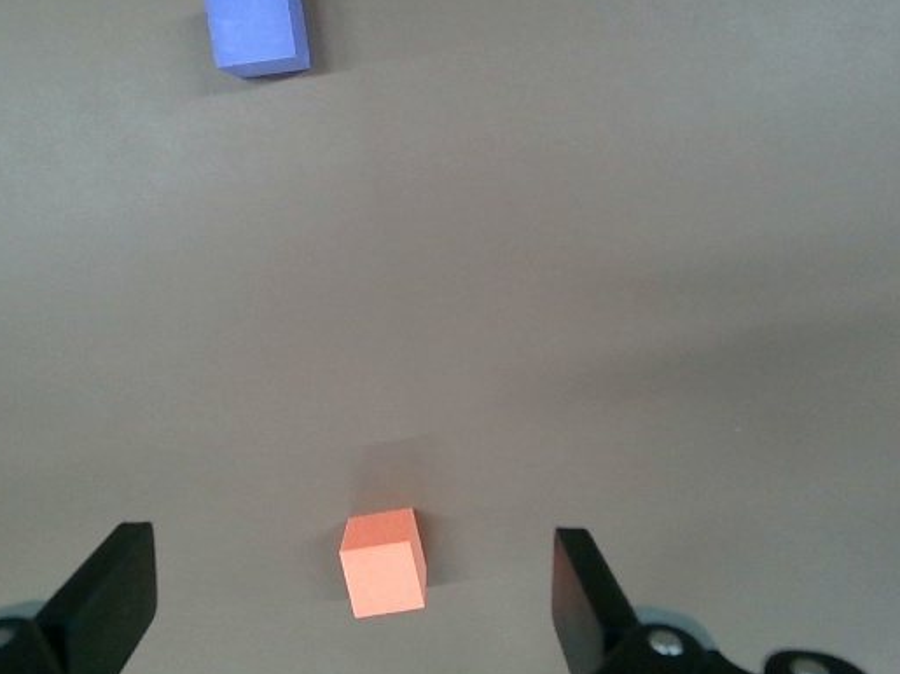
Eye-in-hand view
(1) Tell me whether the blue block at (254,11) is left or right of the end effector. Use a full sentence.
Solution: Relative to the gripper, the blue block at (254,11) is on the left.
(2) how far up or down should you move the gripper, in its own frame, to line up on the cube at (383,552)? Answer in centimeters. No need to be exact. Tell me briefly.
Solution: Move 20cm down.
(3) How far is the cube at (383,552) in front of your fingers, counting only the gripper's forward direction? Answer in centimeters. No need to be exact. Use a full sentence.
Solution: Measured along the approach axis, the fingertips are short of the cube at (383,552) by 38cm.
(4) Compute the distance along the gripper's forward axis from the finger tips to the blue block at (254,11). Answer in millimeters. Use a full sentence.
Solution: The blue block at (254,11) lies ahead of the gripper tips, along the gripper axis, by 345mm.
